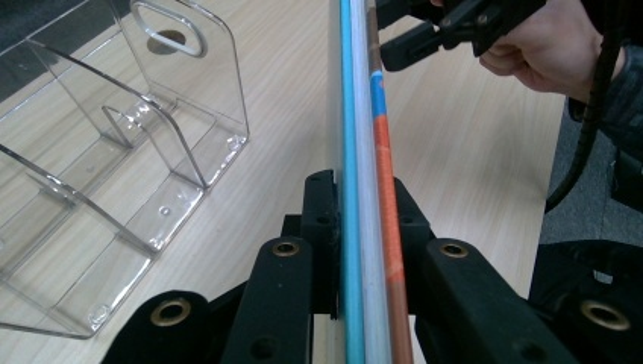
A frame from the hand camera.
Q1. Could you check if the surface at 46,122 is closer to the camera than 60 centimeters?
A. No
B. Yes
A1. B

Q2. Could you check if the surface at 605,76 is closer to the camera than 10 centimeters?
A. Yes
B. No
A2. B

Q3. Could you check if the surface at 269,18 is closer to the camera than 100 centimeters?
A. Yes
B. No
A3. A

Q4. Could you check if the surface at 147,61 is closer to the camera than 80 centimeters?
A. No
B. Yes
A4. B

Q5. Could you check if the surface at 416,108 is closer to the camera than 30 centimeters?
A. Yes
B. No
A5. B

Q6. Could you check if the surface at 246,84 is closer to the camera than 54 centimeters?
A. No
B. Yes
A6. B

